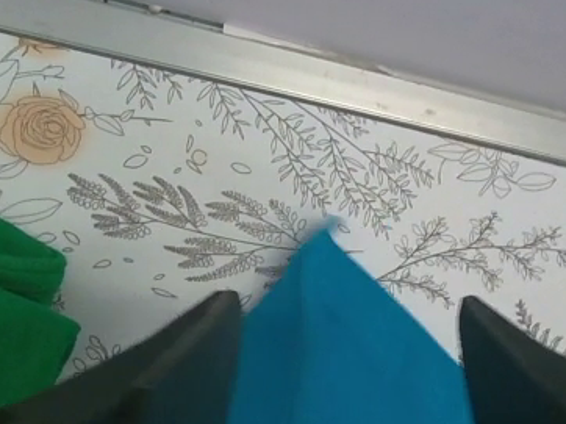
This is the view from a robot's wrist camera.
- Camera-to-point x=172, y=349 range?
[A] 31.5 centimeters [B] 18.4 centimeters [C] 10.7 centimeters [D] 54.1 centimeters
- C
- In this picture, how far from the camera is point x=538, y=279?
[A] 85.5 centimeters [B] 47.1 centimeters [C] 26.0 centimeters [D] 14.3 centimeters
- C
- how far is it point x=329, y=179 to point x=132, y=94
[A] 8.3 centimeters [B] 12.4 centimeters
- A
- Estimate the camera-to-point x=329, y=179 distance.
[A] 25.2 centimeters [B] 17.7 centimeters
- A
